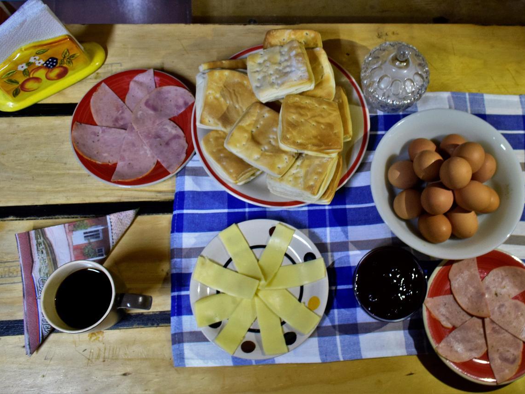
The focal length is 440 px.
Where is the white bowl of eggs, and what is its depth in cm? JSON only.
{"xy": [447, 184], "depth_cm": 56.1}
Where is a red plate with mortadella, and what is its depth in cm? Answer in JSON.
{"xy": [492, 321], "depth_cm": 61.2}
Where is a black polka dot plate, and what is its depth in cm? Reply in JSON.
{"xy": [302, 292], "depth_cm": 61.7}
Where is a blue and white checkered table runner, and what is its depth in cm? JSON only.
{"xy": [339, 243], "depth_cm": 65.4}
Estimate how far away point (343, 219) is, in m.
0.661
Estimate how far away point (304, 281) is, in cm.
61.2
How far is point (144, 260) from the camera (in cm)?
65.8
